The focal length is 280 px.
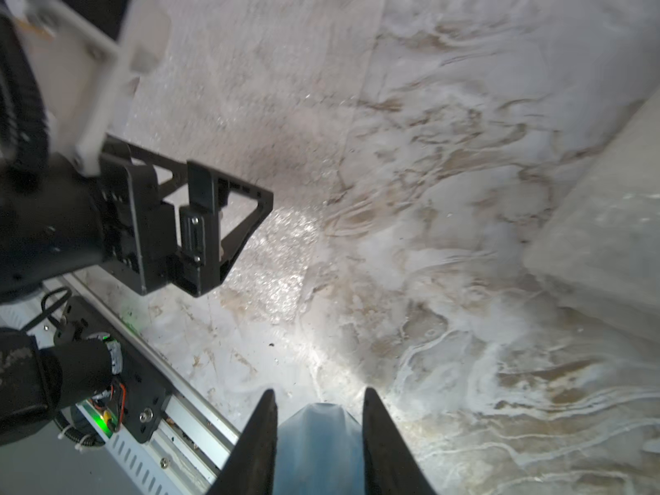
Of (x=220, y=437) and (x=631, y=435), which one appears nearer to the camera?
(x=631, y=435)

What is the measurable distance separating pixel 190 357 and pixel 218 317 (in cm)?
5.5

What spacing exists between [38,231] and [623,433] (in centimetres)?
35.1

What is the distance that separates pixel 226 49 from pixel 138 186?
0.278 metres

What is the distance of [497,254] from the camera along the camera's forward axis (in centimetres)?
22.2

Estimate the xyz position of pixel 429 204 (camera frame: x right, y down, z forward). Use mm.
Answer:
(84, -34, 240)

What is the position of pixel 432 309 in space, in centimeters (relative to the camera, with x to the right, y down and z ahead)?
(8.4, 4.7, 23.3)

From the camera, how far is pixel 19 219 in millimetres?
108

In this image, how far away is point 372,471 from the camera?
69 mm

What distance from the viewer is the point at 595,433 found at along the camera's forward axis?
197mm

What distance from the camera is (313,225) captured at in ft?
0.885

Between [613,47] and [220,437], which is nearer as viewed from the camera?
[613,47]

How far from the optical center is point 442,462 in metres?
0.222

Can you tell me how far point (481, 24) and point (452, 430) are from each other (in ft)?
1.027

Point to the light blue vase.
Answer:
[317, 445]

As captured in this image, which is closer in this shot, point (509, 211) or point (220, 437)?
point (509, 211)

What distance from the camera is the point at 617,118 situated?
0.207 m

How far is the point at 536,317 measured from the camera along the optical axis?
0.694ft
